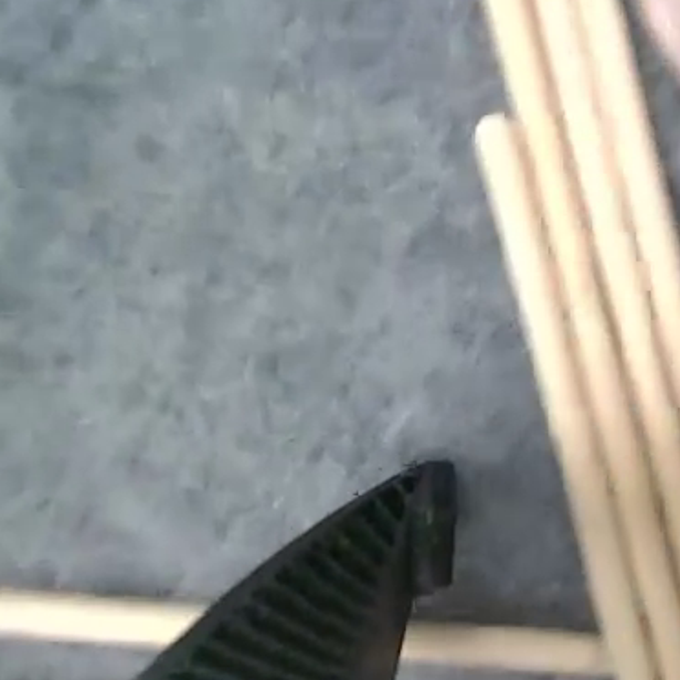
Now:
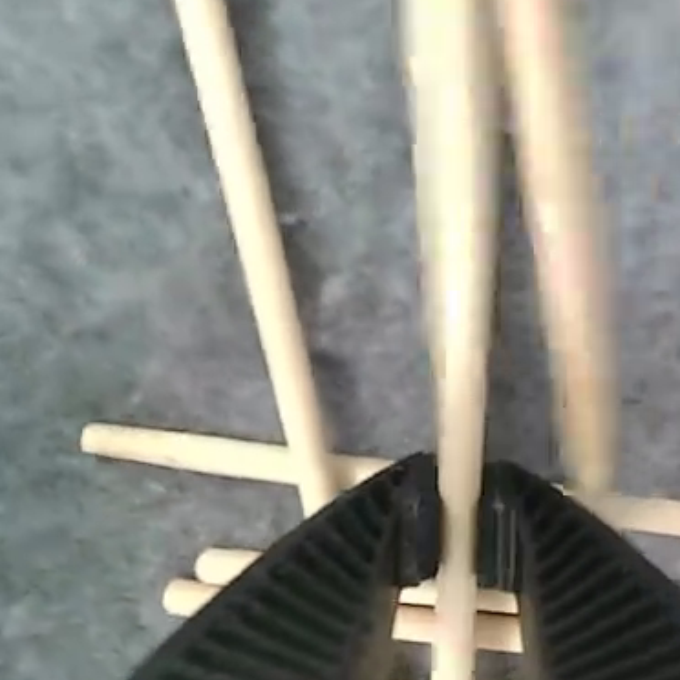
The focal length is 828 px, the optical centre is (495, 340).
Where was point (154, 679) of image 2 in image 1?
on the gripper
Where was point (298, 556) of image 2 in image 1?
on the gripper
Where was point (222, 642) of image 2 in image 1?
on the gripper
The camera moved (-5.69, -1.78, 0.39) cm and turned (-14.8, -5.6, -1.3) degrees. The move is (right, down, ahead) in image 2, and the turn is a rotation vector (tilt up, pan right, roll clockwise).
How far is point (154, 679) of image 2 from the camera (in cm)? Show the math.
Same point in image 1: it moves with the camera, so can't triangulate
Estimated depth: about 8.6 cm
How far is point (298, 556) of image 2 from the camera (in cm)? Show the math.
Same point in image 1: it moves with the camera, so can't triangulate
Estimated depth: about 10.5 cm
